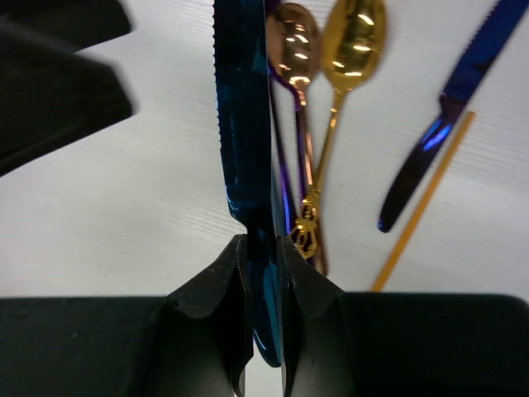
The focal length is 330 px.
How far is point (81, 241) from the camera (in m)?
0.34
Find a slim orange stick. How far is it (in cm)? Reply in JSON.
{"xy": [410, 227], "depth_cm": 24.2}
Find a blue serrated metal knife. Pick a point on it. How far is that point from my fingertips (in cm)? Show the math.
Where the fingertips would meet: pixel (261, 242), depth ≈ 14.9 cm
Blue serrated metal knife: pixel (241, 72), depth ≈ 11.3 cm
Ahead = object depth − fingertip depth = 11.3 − 14.9 = -3.6 cm
Right of the fingertips ≈ -0.7 cm
Down from the fingertips ≈ -6.4 cm
Straight-line distance = √(ahead² + right² + down²) = √((-3.6)² + (-0.7)² + (-6.4)²) = 7.4 cm
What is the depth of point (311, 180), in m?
0.25
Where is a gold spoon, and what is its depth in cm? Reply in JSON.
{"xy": [355, 29], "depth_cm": 20.5}
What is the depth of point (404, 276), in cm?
25.1
